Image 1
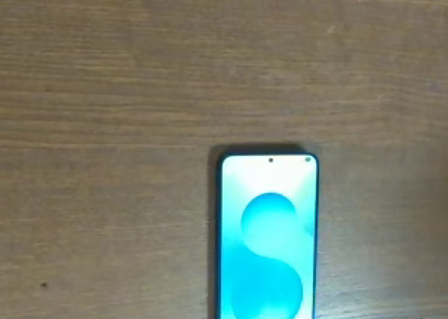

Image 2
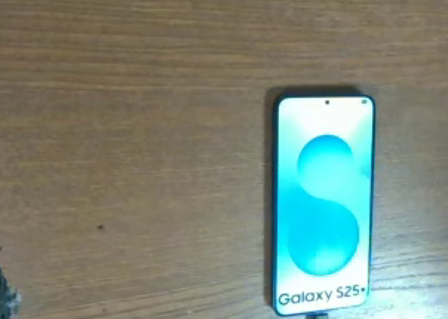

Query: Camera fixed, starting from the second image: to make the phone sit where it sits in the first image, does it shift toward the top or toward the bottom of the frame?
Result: toward the bottom
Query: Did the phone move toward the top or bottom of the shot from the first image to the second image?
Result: top
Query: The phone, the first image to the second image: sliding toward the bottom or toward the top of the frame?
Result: toward the top
